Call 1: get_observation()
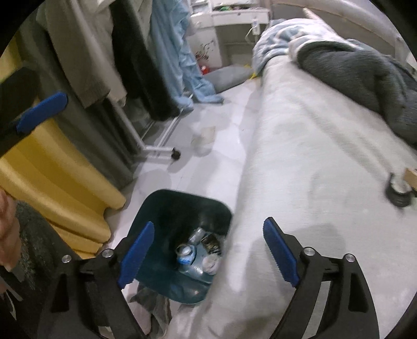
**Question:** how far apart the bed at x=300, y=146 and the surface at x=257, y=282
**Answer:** About 16 centimetres.

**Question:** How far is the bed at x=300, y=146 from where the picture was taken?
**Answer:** About 18 centimetres.

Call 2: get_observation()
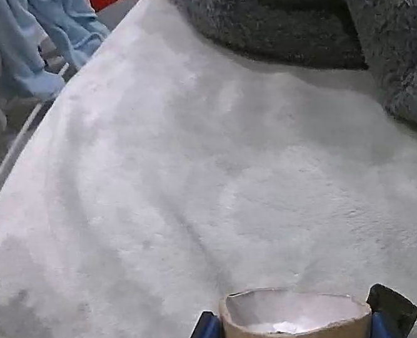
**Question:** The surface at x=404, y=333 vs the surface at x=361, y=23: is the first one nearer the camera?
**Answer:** Yes.

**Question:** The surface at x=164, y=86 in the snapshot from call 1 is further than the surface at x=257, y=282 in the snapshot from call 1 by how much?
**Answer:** About 34 centimetres.

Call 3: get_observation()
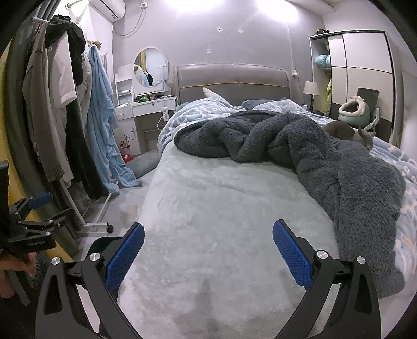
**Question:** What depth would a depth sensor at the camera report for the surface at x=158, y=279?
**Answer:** About 19 centimetres.

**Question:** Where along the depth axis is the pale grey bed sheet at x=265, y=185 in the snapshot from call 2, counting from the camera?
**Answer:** About 19 centimetres.

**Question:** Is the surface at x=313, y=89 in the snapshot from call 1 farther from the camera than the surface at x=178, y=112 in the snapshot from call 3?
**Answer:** No.

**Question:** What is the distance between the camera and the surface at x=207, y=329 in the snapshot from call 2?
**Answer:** About 11 centimetres.

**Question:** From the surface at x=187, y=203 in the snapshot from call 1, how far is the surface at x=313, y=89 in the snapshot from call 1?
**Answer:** About 39 centimetres.

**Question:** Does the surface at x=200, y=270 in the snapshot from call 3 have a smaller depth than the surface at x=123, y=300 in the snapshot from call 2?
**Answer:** No.

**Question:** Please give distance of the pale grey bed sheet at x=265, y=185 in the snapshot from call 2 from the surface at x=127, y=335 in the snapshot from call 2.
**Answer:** About 10 centimetres.

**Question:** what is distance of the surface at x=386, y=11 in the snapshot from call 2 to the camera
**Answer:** About 18 centimetres.

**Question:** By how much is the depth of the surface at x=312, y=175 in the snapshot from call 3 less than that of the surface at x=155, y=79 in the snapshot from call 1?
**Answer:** 9 centimetres.

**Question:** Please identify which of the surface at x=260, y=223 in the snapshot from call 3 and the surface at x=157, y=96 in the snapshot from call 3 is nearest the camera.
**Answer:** The surface at x=260, y=223 in the snapshot from call 3.

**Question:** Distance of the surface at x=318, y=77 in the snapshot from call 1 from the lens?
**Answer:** About 25 centimetres.

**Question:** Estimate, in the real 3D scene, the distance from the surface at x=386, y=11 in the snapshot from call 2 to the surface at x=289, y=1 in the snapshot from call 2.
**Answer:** About 7 centimetres.

